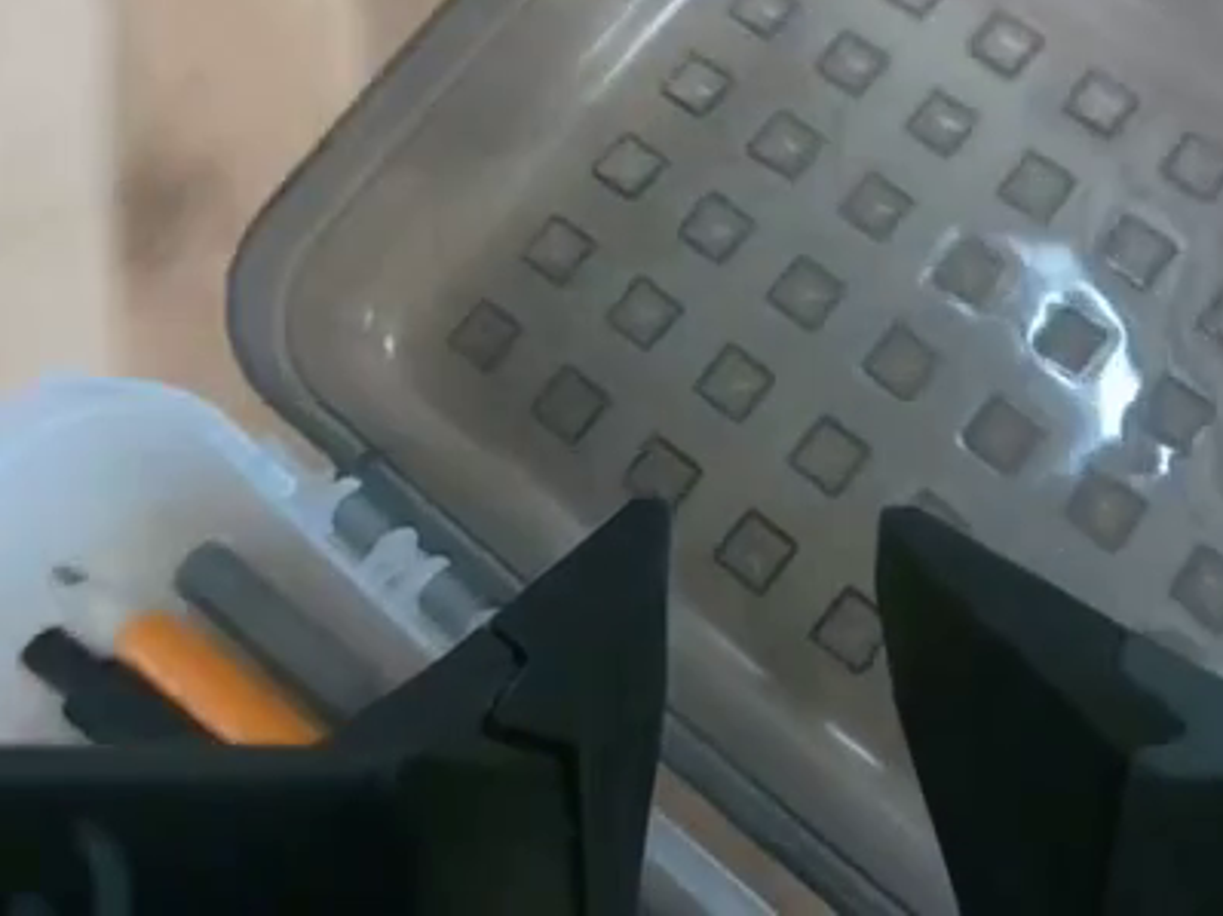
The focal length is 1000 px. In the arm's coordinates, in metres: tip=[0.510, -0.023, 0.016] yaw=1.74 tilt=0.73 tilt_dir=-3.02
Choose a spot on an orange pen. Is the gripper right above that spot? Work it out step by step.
Orange pen: pixel (219, 687)
Going straight down, the gripper lands at: (747, 579)
Offset right in the image: about -0.067 m
Offset up in the image: about -0.015 m
Image right, in the arm's axes = (cos(yaw), sin(yaw)) = (cos(1.74), sin(1.74)) = (-0.168, 0.986)
Image up, in the arm's axes = (-sin(yaw), cos(yaw)) = (-0.986, -0.168)
Move = offset right * image right + offset up * image up = -0.067 * (-0.168, 0.986) + (-0.015) * (-0.986, -0.168) = (0.026, -0.064) m
New position = tip + move = (0.510, -0.023) + (0.026, -0.064) = (0.536, -0.087) m
Distance to move = sqrt(0.026^2 + (-0.064)^2) = 0.069 m
Lined up (within 0.02 m)? 0.069 >= 0.02, so no
